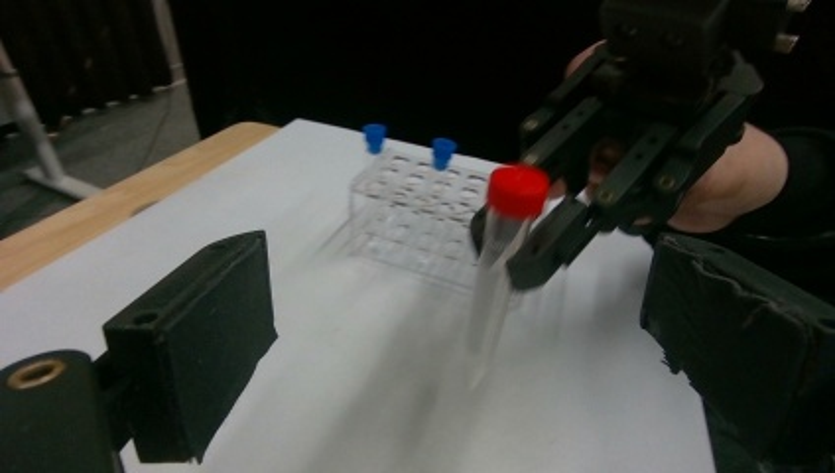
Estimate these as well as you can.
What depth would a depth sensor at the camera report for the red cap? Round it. 6 in
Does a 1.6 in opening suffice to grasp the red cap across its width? Yes
